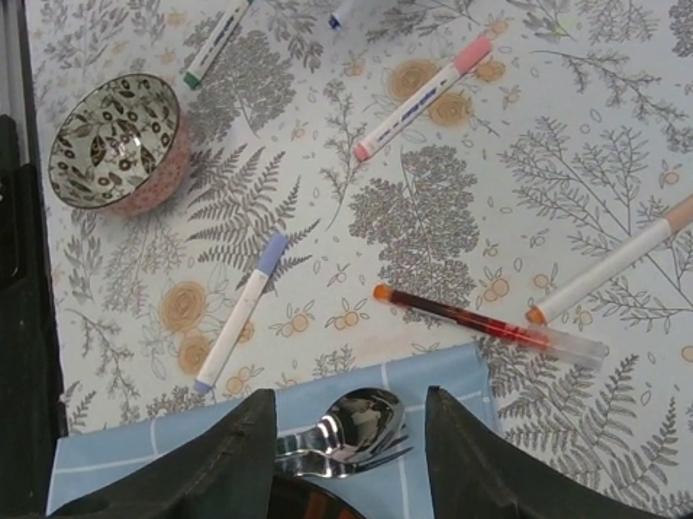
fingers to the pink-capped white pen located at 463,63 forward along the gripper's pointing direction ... 0.320 m.
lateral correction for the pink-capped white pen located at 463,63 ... Right.
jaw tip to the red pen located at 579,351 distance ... 0.208 m.
